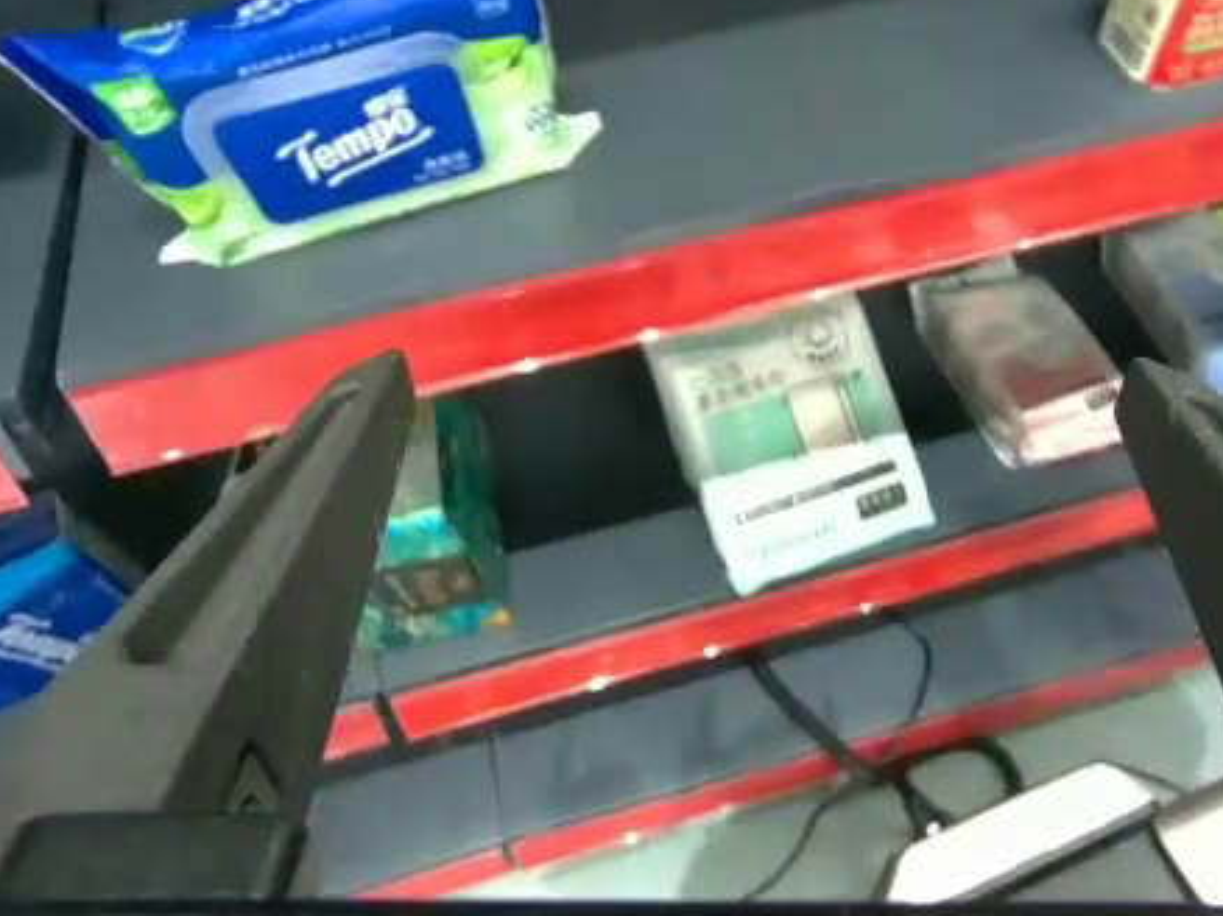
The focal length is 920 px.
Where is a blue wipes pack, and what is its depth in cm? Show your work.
Pixel: (333, 104)
Endpoints: (108, 154), (550, 41)
Apparent span = sqrt((550 - 108)**2 + (154 - 41)**2) = 456 px
True span ~ 18.0 cm
Distance = focal length * true span / apparent span = 920 * 18.0 / 456 = 36.3 cm
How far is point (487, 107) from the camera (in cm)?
38.6
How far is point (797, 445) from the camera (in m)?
0.731
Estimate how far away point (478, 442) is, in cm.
76.4
